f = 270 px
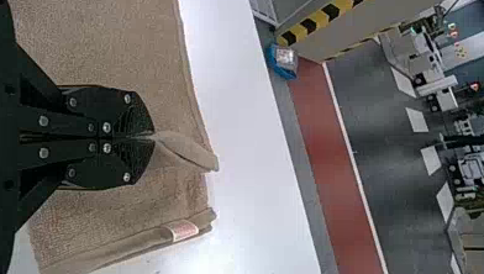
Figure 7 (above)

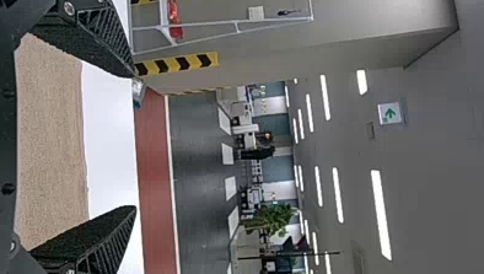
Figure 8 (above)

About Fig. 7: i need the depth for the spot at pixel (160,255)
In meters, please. 0.26 metres
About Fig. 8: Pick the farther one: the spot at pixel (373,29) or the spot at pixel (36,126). The spot at pixel (373,29)
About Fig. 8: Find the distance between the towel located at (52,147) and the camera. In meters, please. 0.35 metres
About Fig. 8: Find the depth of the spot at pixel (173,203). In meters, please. 3.27 metres
